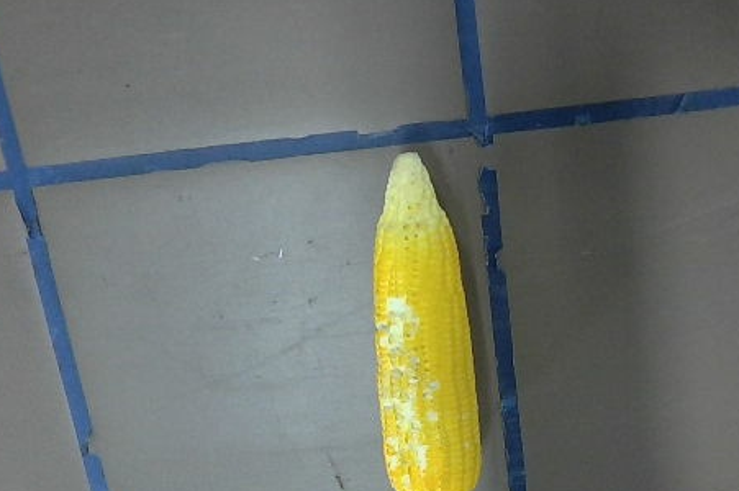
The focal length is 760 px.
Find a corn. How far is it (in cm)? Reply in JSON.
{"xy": [425, 360], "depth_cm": 38.2}
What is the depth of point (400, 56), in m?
0.380
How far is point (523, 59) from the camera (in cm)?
38.2
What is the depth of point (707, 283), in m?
0.417
